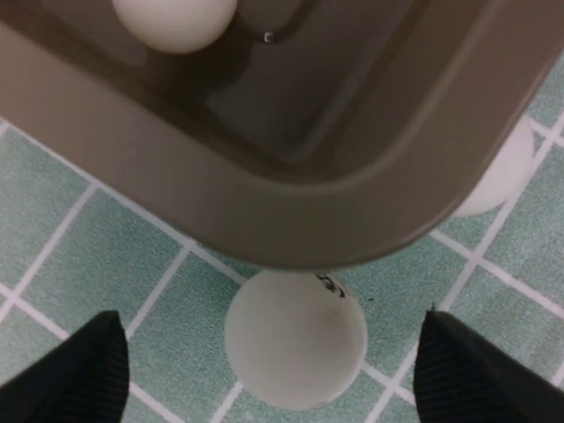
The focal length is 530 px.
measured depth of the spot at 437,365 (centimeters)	10.7
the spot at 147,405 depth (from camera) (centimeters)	17.3
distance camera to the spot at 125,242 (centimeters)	18.5
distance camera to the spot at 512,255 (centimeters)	18.0
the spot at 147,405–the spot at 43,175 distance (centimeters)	9.0
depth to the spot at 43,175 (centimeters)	19.2
